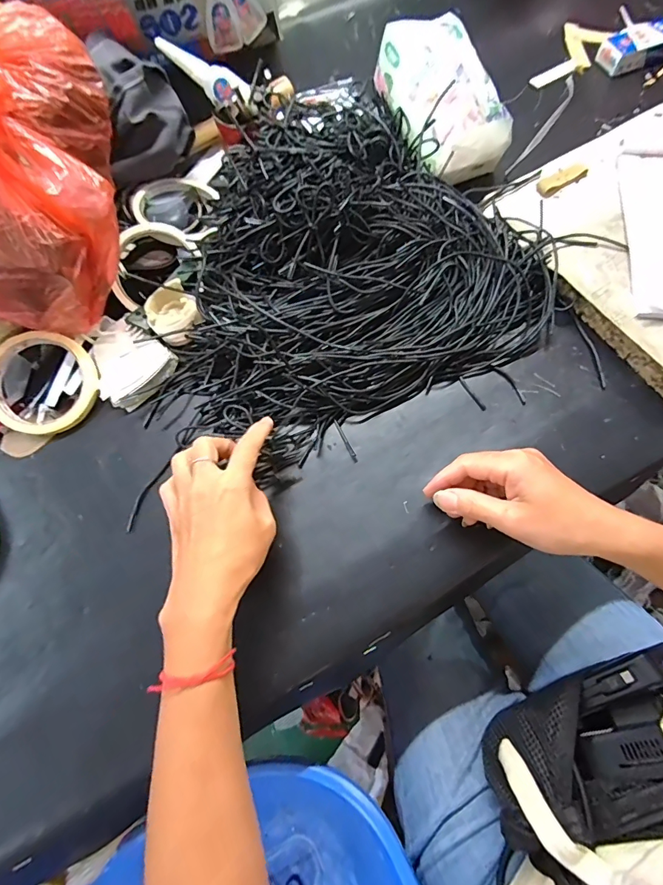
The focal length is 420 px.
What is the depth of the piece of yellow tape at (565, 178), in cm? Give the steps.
Opposite edges: (537, 191), (587, 167)
Real span ≈ 5.8 cm
Span in the image = √((587 − 537)² + (191 − 167)²) = 55 px
Distance = focal length × real span / span in the image = 420 × 5.8 / 55 = 44.3 cm
